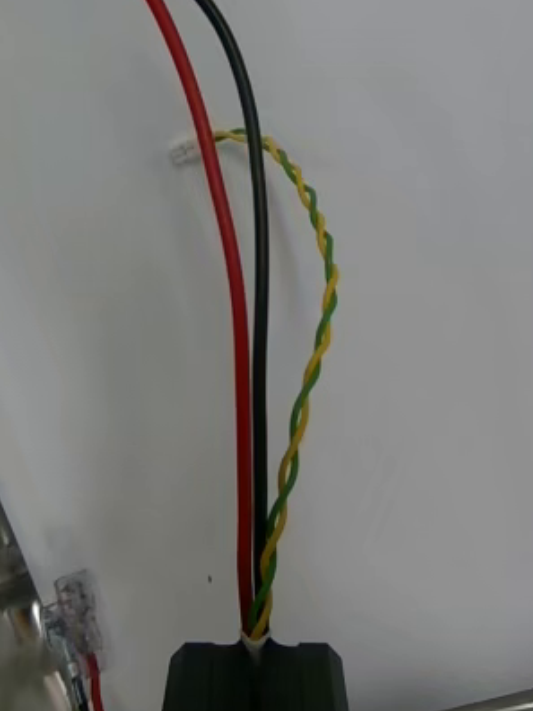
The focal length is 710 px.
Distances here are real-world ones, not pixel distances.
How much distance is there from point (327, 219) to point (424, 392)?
0.04m

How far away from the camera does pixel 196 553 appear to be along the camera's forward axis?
6.49 inches

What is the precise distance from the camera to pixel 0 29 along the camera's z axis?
0.13 m

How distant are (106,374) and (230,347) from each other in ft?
0.09

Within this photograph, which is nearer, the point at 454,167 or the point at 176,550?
the point at 454,167

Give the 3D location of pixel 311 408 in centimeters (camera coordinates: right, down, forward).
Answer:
(1.0, 1.1, 15.3)

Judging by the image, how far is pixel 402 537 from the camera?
0.16 metres

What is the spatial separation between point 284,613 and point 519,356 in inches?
3.14

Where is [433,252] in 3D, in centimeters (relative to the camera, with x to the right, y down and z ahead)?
(3.3, -2.1, 14.2)

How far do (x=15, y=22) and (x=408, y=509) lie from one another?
12.9 centimetres

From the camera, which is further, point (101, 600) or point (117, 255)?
point (101, 600)

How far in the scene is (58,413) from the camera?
0.511 ft

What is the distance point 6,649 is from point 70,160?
0.362ft

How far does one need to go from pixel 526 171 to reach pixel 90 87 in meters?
0.09

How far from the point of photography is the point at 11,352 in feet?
0.50

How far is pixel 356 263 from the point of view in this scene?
14.3 cm

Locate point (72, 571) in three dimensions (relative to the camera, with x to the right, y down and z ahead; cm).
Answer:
(-4.6, 5.1, 16.8)

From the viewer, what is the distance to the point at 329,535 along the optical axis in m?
0.16

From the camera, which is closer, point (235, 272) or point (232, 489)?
point (235, 272)

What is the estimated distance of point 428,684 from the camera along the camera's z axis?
0.567ft

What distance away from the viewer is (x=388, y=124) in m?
0.13
